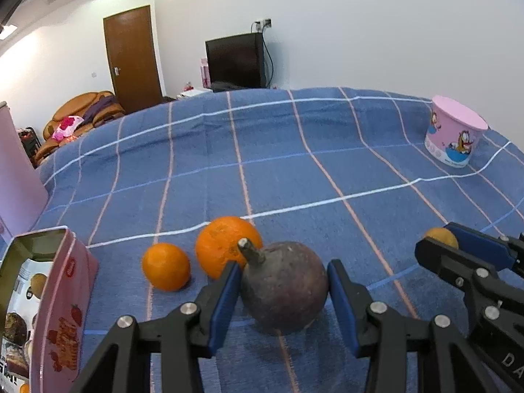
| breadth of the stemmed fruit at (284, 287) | 4.3 cm |
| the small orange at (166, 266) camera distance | 12.9 cm |
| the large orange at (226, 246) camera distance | 13.2 cm |
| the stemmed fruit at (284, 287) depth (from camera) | 9.6 cm |
